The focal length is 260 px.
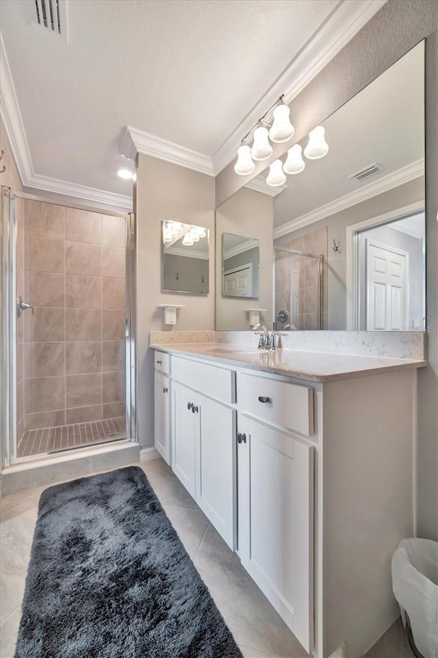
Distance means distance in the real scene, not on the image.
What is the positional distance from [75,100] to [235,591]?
2.73 meters

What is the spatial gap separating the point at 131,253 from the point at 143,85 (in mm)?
1036

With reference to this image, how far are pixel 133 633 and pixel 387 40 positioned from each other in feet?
7.91

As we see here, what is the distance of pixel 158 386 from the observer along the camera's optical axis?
74.2 inches

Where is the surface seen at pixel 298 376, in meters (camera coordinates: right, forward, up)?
(0.22, 0.72, -0.13)

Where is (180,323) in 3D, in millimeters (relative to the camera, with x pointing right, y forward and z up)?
(-323, 2172, 46)

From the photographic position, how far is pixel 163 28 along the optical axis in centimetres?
127

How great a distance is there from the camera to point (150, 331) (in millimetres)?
2045

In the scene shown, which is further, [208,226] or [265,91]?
[208,226]

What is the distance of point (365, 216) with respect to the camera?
1186mm

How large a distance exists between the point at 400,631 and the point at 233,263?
6.69 feet

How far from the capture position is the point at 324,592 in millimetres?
688

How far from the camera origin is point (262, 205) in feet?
5.94

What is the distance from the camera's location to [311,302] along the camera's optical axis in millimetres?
1423

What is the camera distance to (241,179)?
6.55 feet

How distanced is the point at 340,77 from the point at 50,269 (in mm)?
2706

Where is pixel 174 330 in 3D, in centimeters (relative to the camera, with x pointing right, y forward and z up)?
(-36, 214, -1)

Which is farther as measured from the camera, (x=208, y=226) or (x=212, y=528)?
(x=208, y=226)

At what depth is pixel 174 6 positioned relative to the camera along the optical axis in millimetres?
1182

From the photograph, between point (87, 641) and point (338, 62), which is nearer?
point (87, 641)

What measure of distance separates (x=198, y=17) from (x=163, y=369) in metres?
1.86

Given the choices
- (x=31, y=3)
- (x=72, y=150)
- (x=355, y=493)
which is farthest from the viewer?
(x=72, y=150)

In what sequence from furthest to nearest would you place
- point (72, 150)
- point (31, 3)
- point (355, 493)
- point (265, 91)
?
1. point (72, 150)
2. point (265, 91)
3. point (31, 3)
4. point (355, 493)
